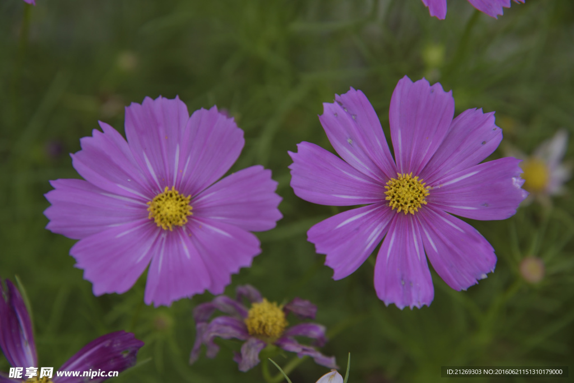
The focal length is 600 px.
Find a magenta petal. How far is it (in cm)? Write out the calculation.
Position in the image: (88, 209)
Opposite edges: (46, 209), (147, 211)
Apparent size = sqrt((147 - 46)^2 + (211 - 209)^2) = 101 px
Real size: about 3.1 cm
Depth = focal length * real size / apparent size = 600 * 3.1 / 101 = 18.4 cm
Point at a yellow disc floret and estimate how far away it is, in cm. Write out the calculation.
Position in the image: (170, 209)
Opposite edges: (147, 216), (189, 204)
Apparent size = sqrt((189 - 147)^2 + (216 - 204)^2) = 44 px
Real size: about 1.4 cm
Depth = focal length * real size / apparent size = 600 * 1.4 / 44 = 19.1 cm
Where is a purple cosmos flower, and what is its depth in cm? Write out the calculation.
Position in the image: (163, 203)
Opposite edges: (49, 218), (275, 186)
Apparent size = sqrt((275 - 49)^2 + (218 - 186)^2) = 228 px
Real size: about 7.1 cm
Depth = focal length * real size / apparent size = 600 * 7.1 / 228 = 18.7 cm
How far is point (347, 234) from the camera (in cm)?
18.5
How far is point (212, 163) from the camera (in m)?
0.19
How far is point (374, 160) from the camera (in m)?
0.20
